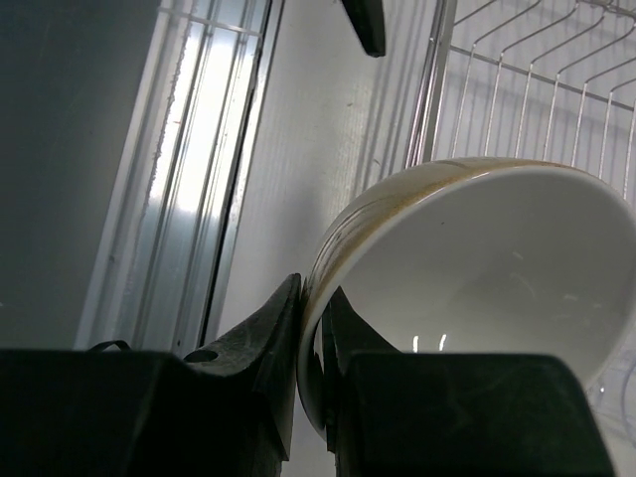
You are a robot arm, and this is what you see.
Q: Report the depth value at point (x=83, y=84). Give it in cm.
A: 32.1
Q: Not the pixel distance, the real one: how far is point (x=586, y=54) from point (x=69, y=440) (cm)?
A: 53.4
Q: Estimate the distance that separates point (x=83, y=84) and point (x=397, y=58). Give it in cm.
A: 27.9
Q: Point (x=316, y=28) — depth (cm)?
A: 36.5
